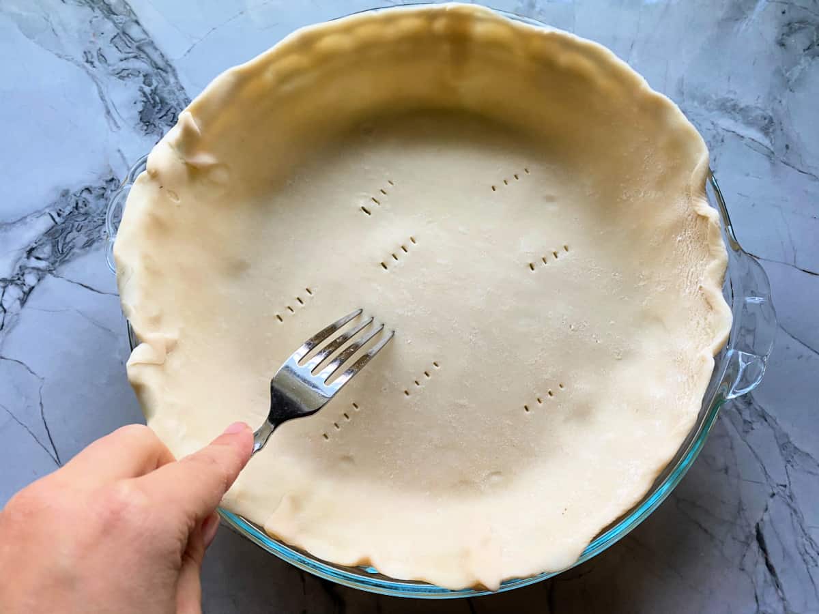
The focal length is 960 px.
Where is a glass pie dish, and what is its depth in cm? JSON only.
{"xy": [725, 387], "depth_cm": 38.7}
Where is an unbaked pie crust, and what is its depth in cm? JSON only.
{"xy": [463, 275], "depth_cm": 40.2}
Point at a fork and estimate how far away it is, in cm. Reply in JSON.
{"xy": [312, 385], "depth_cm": 37.1}
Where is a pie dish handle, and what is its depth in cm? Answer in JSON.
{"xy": [744, 311], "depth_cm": 40.4}
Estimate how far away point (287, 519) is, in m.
0.369
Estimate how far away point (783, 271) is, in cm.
43.1
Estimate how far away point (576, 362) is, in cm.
39.8
